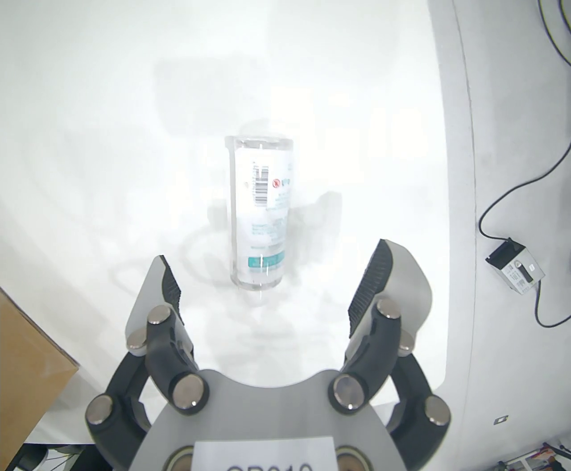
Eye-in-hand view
Give me the direct distance from the point at x=60, y=255 to the point at x=180, y=422.
(1) 89.0 cm
(2) 20.9 cm
(3) 54.9 cm
(4) 33.8 cm
Answer: (2) 20.9 cm
What distance is the point at x=81, y=427 from the camera at?
(1) 50.2 cm
(2) 32.9 cm
(3) 76.8 cm
(4) 21.5 cm
Answer: (2) 32.9 cm
What's the camera's distance to the point at x=180, y=422?
(1) 6.0 cm
(2) 14.4 cm
(3) 9.3 cm
Answer: (1) 6.0 cm
Not the pixel distance, the real one: how far is the point at x=126, y=283 from the point at x=108, y=276?
Answer: 1.7 cm
how much farther is the point at x=85, y=363 compared to the point at x=89, y=250
(1) 3.0 cm
(2) 7.6 cm
(3) 12.1 cm
(4) 4.8 cm
Answer: (2) 7.6 cm
Depth to the point at x=126, y=283, please.
(1) 36.8 cm
(2) 19.9 cm
(3) 68.2 cm
(4) 126.2 cm
Answer: (2) 19.9 cm
